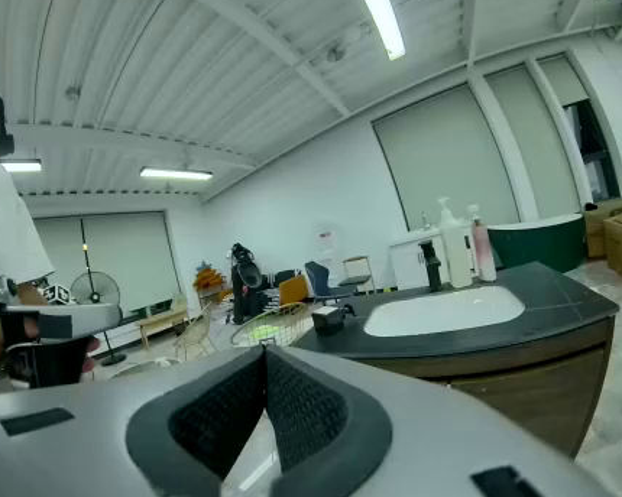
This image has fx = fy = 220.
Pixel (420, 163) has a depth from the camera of 283.0 cm.
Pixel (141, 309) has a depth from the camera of 315.3 cm.
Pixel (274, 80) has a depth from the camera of 215.0 cm.
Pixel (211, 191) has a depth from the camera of 433.1 cm.
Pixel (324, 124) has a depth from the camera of 315.5 cm.
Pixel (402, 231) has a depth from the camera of 259.4 cm.
